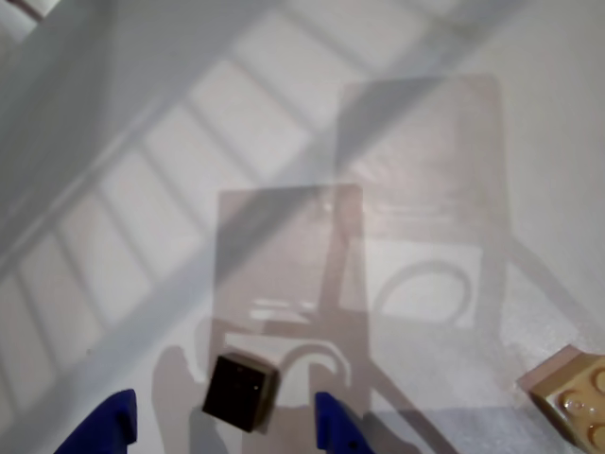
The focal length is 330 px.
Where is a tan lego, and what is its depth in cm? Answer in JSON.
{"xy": [569, 393], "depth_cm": 7.0}
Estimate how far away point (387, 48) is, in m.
0.10
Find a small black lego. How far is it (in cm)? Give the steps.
Location: (240, 390)
Edge pixels: (210, 383), (273, 402)
Size in pixels = sqrt((273 - 210)^2 + (402 - 383)^2) = 66 px
Actual size: about 2.0 cm
Depth = focal length * actual size / size in pixels = 330 * 2.0 / 66 = 10.0 cm
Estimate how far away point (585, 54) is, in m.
0.09
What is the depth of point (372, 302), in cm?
9.3
